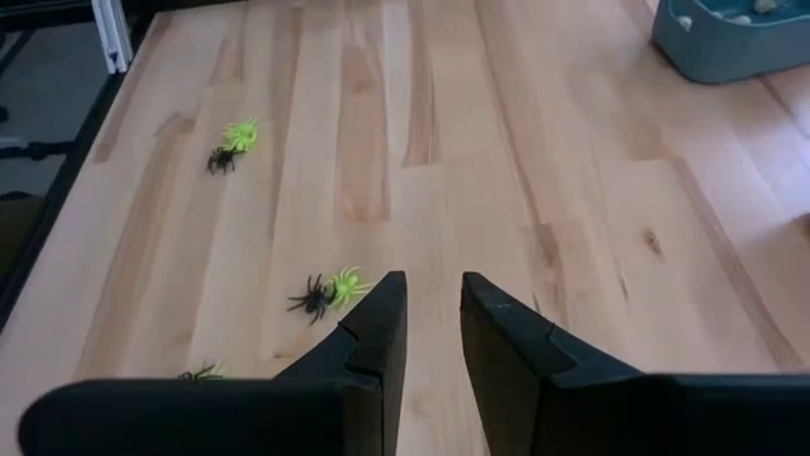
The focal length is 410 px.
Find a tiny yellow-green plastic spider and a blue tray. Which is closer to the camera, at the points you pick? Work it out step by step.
Tiny yellow-green plastic spider: pixel (241, 132), depth ≈ 36.0 cm
Blue tray: pixel (722, 51), depth ≈ 30.3 cm
Compare the depths: 30.3 < 36.0
Closer to the camera: blue tray
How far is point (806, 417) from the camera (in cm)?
3.6
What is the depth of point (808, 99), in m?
0.316
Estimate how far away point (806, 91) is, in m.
0.320
